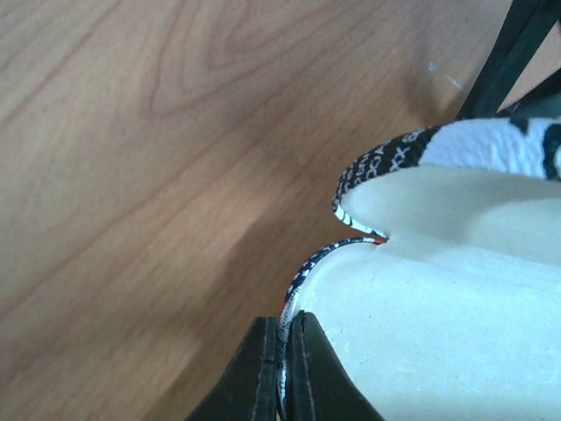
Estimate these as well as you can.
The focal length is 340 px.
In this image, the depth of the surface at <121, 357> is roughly 8.7 cm.
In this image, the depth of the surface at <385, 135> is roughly 13.0 cm.
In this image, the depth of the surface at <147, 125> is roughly 10.1 cm.
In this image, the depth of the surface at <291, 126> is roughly 11.7 cm.
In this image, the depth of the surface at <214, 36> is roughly 11.3 cm.
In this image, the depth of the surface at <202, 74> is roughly 10.9 cm.
